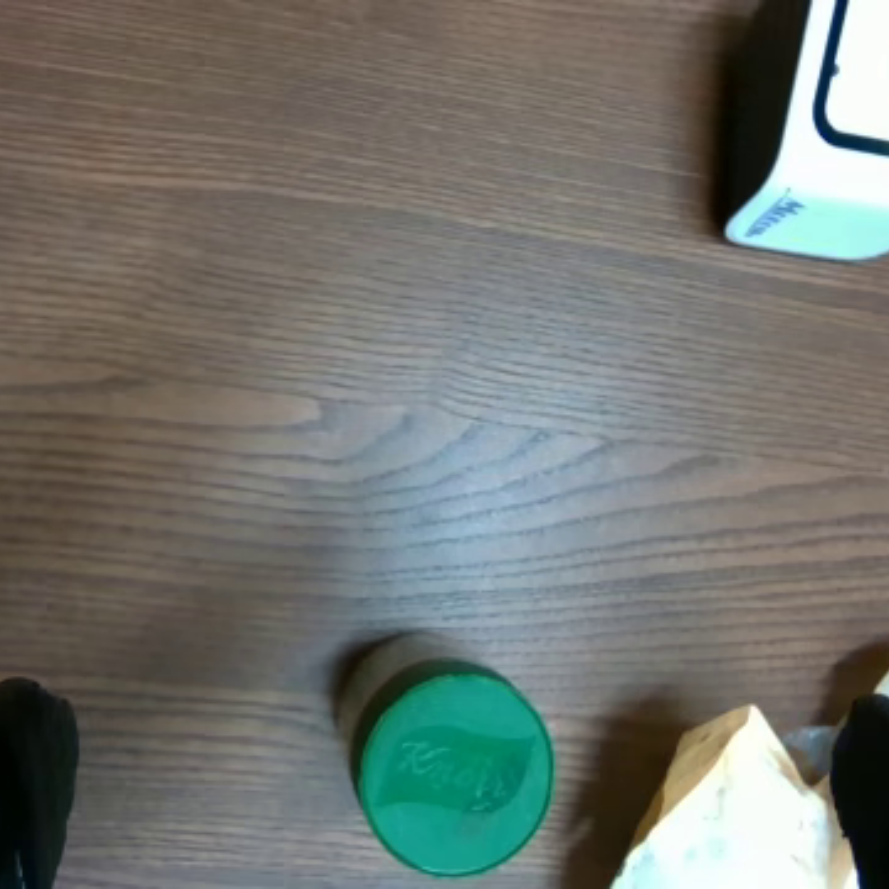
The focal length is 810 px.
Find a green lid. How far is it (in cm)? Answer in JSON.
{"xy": [455, 754], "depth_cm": 25.9}
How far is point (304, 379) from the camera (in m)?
0.344
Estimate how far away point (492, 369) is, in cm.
36.1
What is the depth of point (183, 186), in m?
0.341
